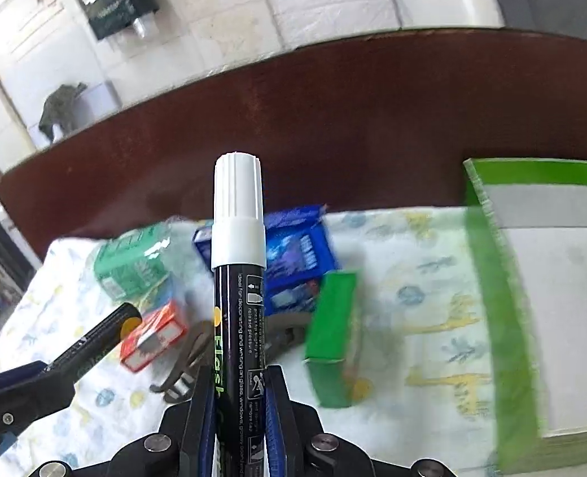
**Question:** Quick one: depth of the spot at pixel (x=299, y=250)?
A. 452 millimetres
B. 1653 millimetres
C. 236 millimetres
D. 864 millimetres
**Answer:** C. 236 millimetres

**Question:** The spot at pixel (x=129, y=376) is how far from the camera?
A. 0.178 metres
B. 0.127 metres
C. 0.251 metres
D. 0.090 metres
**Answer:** C. 0.251 metres

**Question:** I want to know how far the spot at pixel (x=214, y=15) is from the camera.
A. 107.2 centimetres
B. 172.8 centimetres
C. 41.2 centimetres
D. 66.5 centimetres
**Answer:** D. 66.5 centimetres

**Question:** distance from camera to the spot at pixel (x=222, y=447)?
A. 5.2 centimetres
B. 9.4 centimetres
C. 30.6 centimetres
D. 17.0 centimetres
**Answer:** B. 9.4 centimetres

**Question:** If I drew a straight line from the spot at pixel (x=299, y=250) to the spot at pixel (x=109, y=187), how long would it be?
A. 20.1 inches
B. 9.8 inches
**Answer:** B. 9.8 inches

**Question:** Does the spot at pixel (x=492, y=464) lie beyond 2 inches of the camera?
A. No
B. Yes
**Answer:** B. Yes

